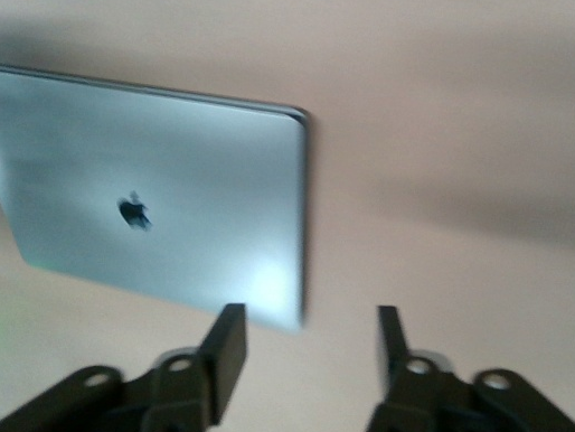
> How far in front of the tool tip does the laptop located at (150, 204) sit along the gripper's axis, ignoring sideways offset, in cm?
20.5 centimeters
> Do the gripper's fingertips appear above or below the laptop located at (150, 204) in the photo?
below
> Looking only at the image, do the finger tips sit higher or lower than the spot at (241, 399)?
higher
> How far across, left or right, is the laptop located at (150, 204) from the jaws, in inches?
5.9 inches left
